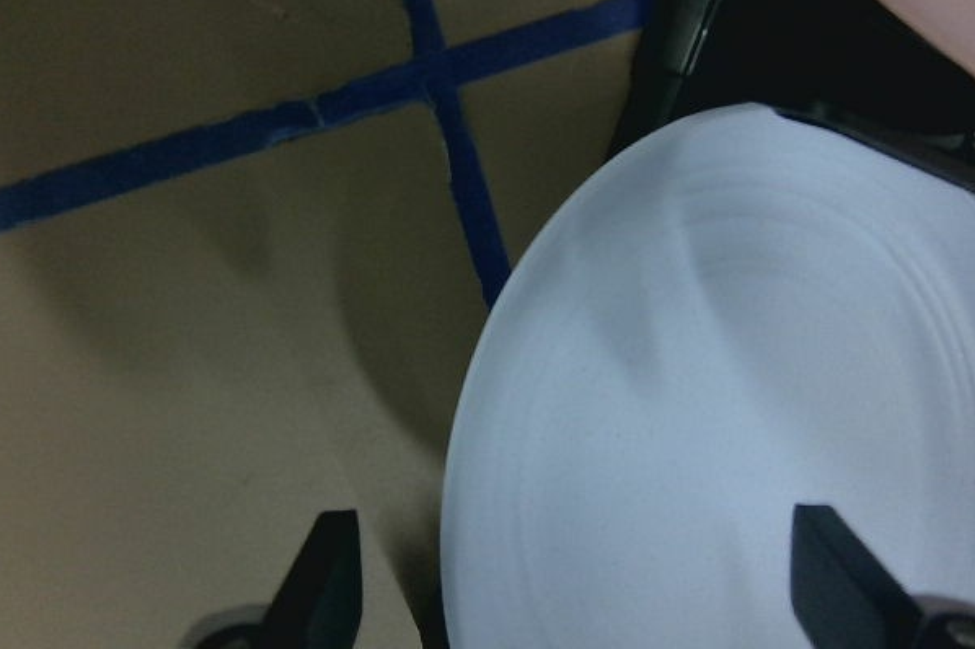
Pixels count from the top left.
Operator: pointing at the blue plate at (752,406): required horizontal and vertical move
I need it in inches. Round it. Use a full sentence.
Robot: To point right at the blue plate at (752,406), I need to shift 2 in to the right and 0 in up.
